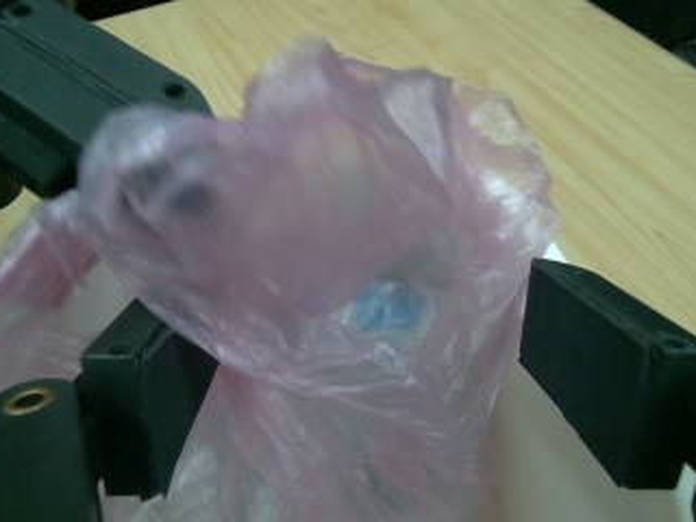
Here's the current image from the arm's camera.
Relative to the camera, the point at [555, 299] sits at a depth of 9.0 cm.
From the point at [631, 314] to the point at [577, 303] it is 0.9 cm.
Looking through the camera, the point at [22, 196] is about 31.2 cm away.
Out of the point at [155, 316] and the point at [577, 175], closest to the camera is the point at [155, 316].
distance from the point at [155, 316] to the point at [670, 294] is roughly 32.1 cm
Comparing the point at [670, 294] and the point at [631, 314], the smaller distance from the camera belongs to the point at [631, 314].
